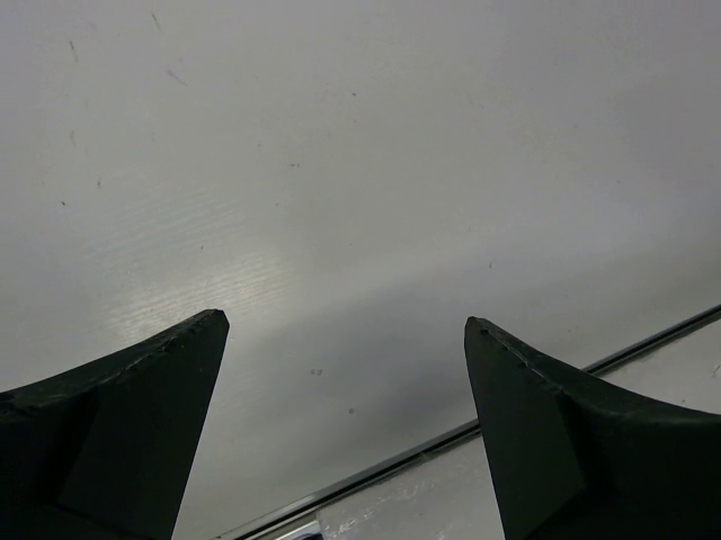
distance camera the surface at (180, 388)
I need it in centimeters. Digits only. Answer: 11.6
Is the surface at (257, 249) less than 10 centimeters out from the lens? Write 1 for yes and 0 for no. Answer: 0
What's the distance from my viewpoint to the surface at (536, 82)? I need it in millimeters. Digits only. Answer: 386
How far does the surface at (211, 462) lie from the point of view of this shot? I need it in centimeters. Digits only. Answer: 31.8
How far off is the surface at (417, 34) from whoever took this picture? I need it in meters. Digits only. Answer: 0.371
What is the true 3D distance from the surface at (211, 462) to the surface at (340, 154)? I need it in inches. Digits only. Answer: 9.9
